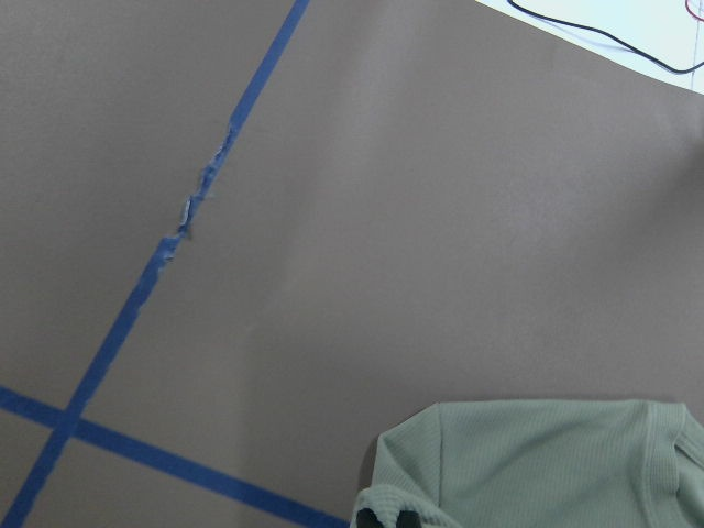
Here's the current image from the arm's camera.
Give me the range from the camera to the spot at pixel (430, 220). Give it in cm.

~34.5 cm

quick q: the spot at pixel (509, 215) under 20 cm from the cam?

No

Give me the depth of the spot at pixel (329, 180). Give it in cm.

~34.1 cm

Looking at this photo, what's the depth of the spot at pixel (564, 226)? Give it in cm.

~36.4 cm

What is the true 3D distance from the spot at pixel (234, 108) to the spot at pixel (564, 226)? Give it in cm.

~24.4 cm

